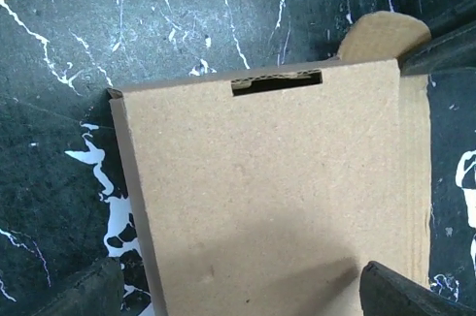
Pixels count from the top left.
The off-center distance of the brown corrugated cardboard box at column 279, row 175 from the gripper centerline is 1.2 centimeters right.
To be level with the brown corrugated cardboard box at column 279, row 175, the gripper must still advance 1.2 centimeters.
